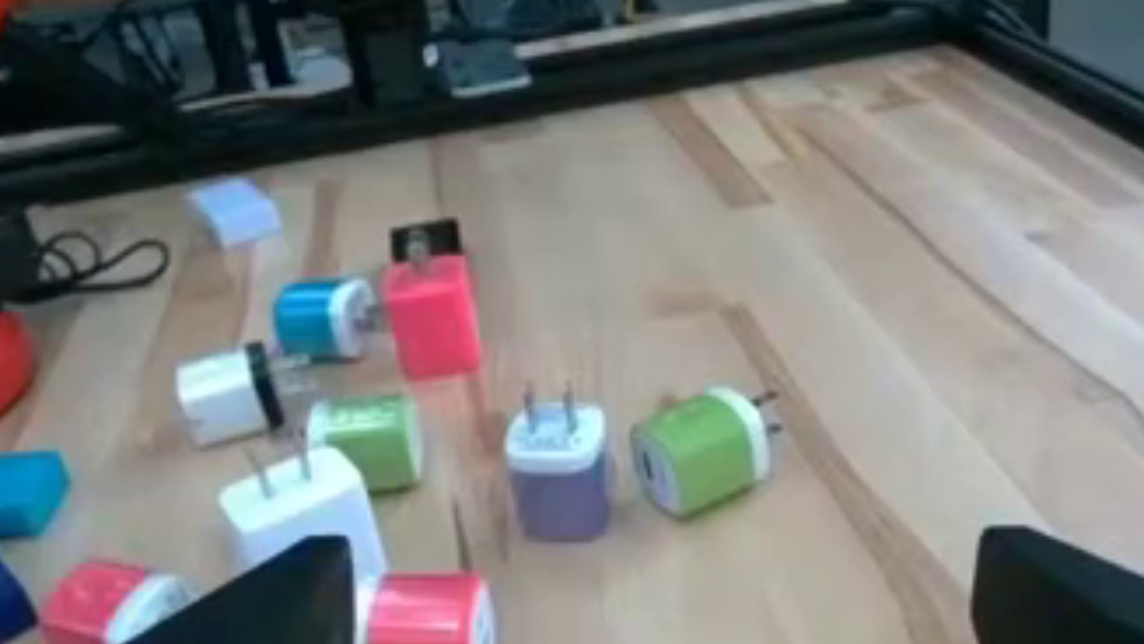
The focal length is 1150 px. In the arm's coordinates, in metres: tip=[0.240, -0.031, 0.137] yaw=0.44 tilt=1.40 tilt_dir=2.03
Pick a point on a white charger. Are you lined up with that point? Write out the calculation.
White charger: at (299, 498)
Where the gripper would land if lowered straight down: below the picture
Gap right in the picture ≈ -0.115 m
Gap up in the picture ≈ 0.191 m
Picture right, in the arm's axes = (cos(yaw), sin(yaw)) = (cos(0.44), sin(0.44)) = (0.905, 0.426)
Picture up, in the arm's axes = (-sin(yaw), cos(yaw)) = (-0.426, 0.905)
Move = gap right · picture right + gap up · picture up = -0.115 · (0.905, 0.426) + 0.191 · (-0.426, 0.905) = (-0.185, 0.124) m
Target = tip + move = (0.240, -0.031) + (-0.185, 0.124) = (0.055, 0.093) m
Length of the move = √((-0.185)² + 0.124²) = 0.223 m
Lined up (within 0.02 m)? 0.223 ≥ 0.02, so no
